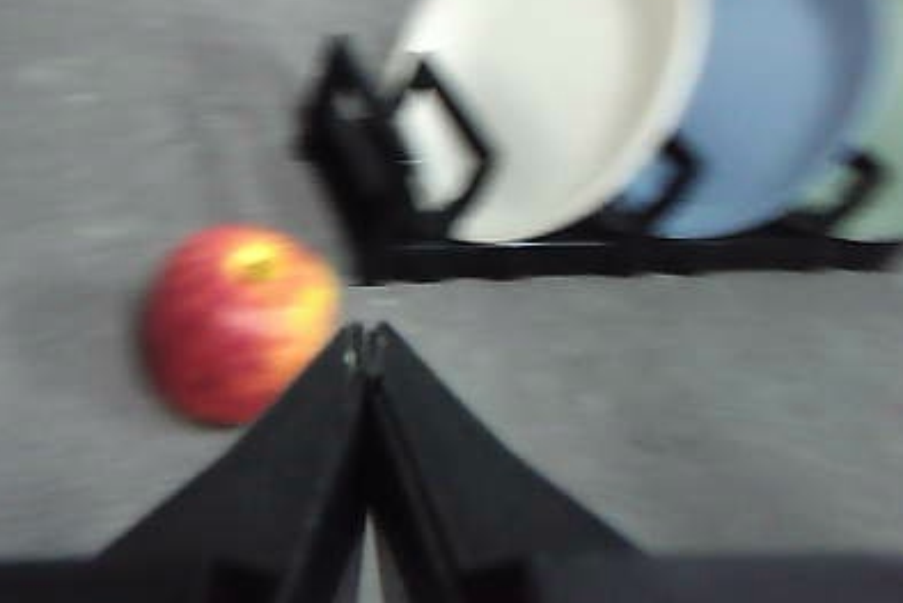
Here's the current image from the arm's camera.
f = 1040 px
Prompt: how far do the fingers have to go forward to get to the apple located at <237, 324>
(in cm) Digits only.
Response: 23.0

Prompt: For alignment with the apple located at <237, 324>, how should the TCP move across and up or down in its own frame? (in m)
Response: 0.048 left, then 0.129 down

